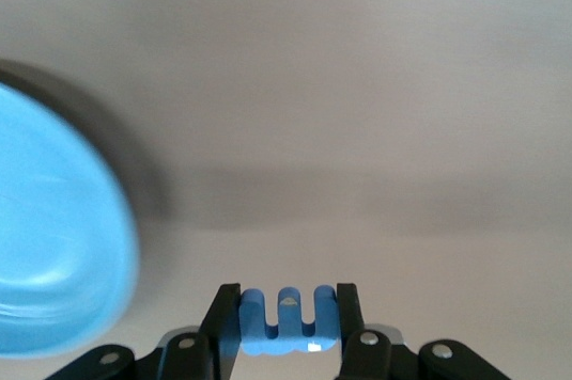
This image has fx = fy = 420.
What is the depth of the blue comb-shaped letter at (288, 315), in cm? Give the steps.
Real size ≈ 2.2 cm
Opposite edges: (287, 287), (291, 352)
Size in the image = sqrt((291 - 287)^2 + (352 - 287)^2) = 65 px
Depth = focal length * real size / size in the image = 420 * 2.2 / 65 = 14.2 cm
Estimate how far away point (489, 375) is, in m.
0.098
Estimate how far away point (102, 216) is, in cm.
25.1
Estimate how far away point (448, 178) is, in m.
0.241
